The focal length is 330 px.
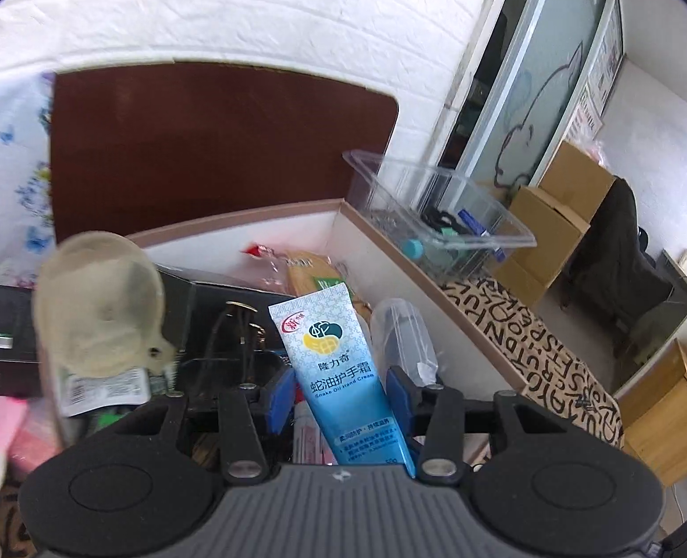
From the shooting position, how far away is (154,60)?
239 millimetres

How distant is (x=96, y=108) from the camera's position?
0.736ft

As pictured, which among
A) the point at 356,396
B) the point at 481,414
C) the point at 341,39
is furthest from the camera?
the point at 341,39

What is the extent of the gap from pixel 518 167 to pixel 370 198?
101.5 cm

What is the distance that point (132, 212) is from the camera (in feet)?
1.065

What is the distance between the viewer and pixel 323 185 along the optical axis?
500mm

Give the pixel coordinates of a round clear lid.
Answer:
[98,308]

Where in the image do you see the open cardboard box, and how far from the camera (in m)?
(240,219), 0.284 m

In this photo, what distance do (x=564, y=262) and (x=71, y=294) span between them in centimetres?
150.1

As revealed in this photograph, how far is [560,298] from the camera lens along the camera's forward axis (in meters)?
1.837

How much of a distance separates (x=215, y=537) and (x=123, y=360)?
0.175 metres

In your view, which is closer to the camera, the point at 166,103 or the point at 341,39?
the point at 166,103

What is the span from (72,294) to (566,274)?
2487mm

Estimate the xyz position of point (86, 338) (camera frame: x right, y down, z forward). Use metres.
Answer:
(-0.167, 0.037, 0.164)

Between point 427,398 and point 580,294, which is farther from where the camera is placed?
point 580,294

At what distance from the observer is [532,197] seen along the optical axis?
3.873 ft

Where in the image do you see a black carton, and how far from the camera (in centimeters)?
[222,303], 19.6 centimeters

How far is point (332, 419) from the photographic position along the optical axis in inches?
5.17

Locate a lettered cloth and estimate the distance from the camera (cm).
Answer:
(546,348), 47.2 cm

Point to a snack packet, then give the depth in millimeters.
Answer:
[311, 268], 308 millimeters

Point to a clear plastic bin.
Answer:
(435,215)

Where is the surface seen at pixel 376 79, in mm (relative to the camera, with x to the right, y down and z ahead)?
(56, -335, 479)

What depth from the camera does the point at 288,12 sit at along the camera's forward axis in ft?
1.031
